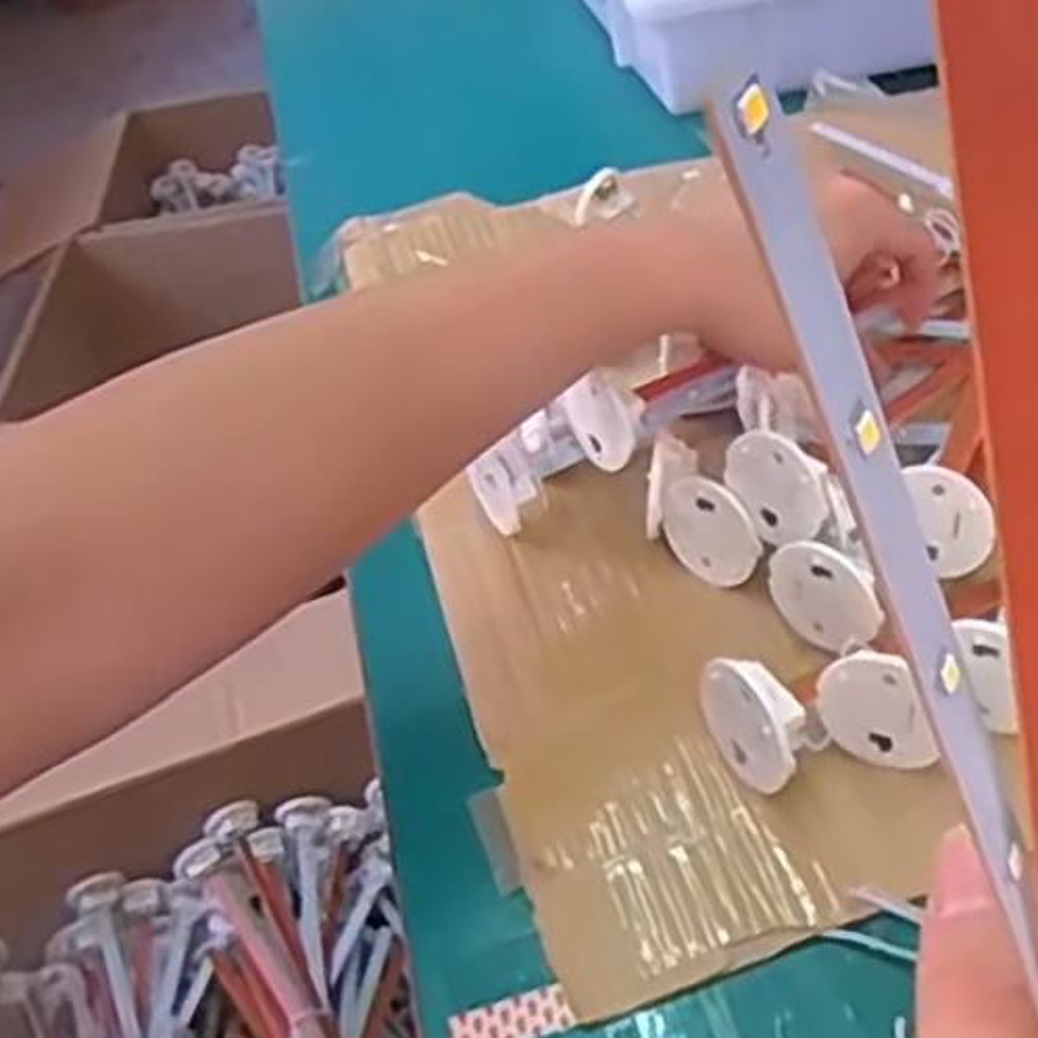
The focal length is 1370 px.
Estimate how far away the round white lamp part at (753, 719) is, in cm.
39.2
